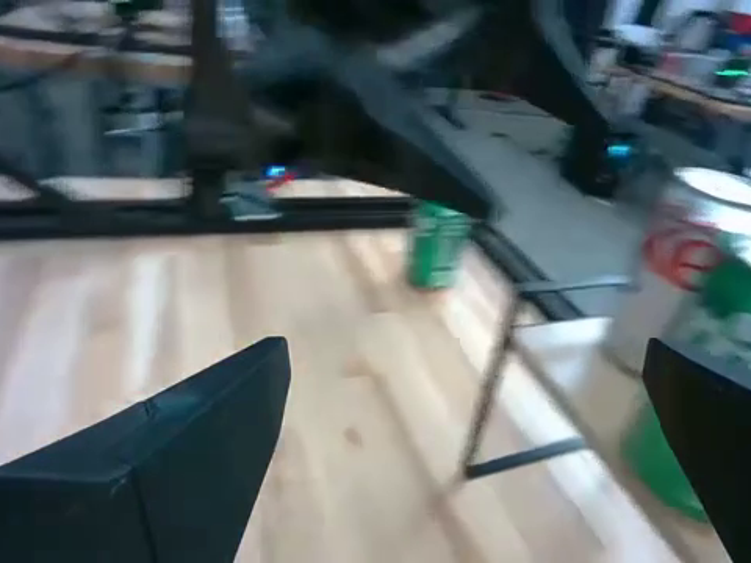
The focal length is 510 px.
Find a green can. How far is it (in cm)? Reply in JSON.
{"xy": [440, 235], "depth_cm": 58.6}
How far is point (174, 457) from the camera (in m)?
0.07
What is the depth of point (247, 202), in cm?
69.6
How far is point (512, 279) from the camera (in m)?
0.69
